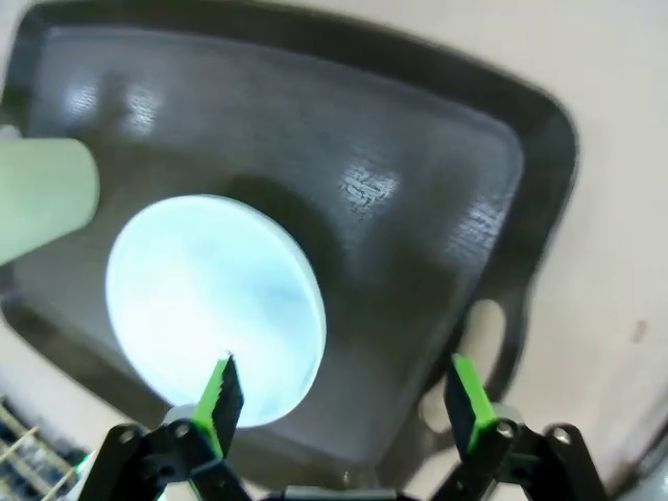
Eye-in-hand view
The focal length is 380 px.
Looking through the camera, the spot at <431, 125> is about 0.164 m away.
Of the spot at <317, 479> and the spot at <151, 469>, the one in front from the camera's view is the spot at <151, 469>.
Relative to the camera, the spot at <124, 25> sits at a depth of 0.193 m.
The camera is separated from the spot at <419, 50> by 0.145 m.
